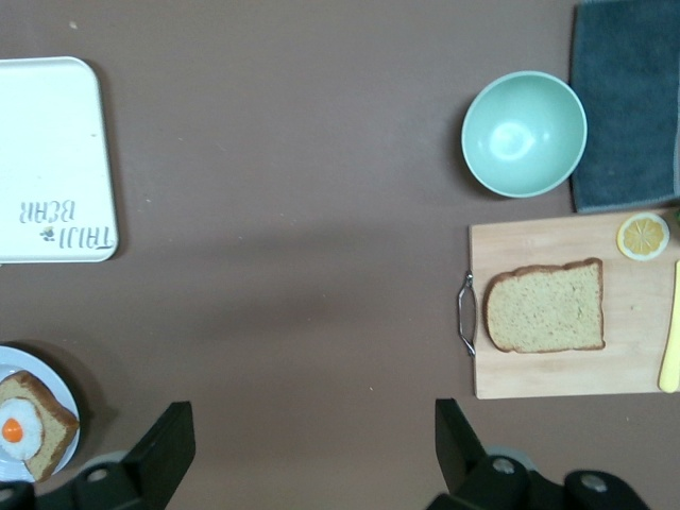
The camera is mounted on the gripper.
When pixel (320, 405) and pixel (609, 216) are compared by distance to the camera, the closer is pixel (609, 216).
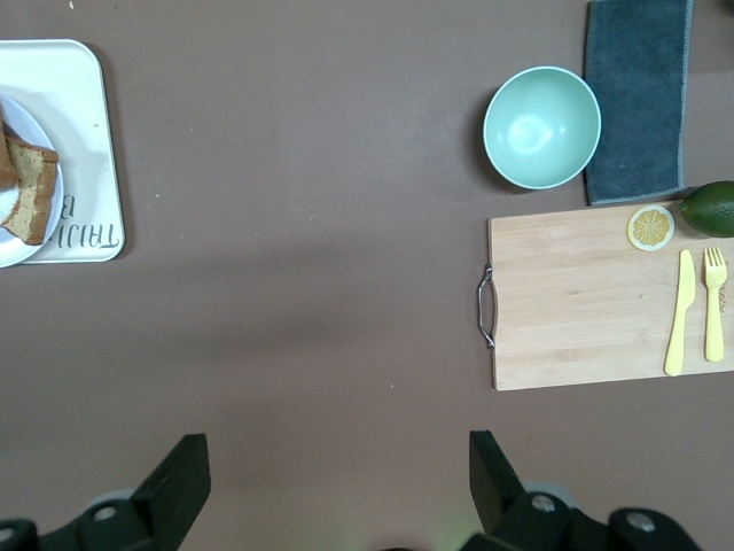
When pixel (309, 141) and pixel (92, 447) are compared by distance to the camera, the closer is pixel (309, 141).
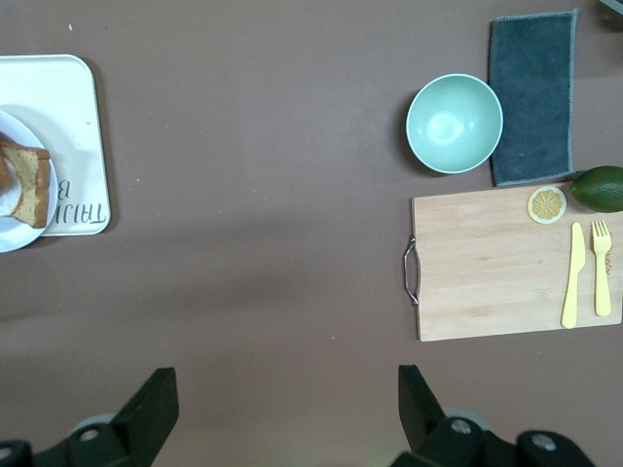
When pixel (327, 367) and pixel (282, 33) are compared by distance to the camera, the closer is pixel (282, 33).
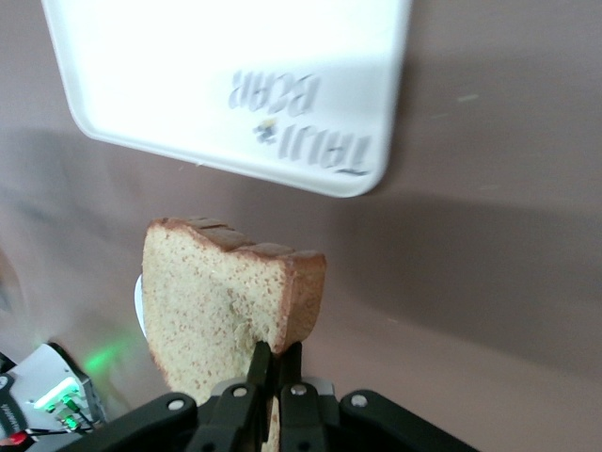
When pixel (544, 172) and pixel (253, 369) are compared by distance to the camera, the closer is pixel (253, 369).
